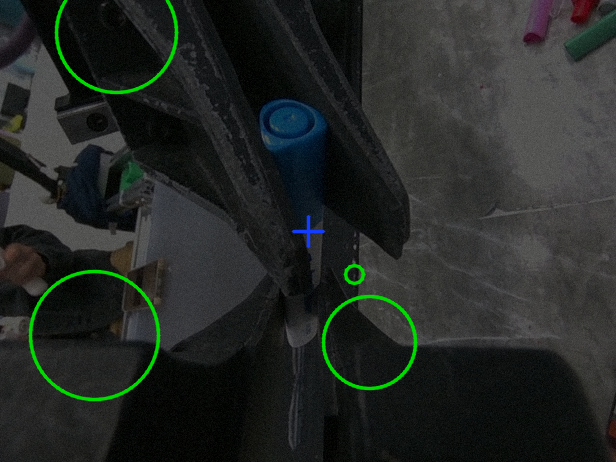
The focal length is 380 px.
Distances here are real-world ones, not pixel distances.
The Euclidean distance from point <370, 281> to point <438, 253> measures 6.5cm.
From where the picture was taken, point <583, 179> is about 21.8cm away.
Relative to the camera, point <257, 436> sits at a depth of 7.4cm.
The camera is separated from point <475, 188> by 26.4cm.
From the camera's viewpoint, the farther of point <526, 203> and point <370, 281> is point <370, 281>.
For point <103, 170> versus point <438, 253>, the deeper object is point <103, 170>.
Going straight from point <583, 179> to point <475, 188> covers 6.4cm.
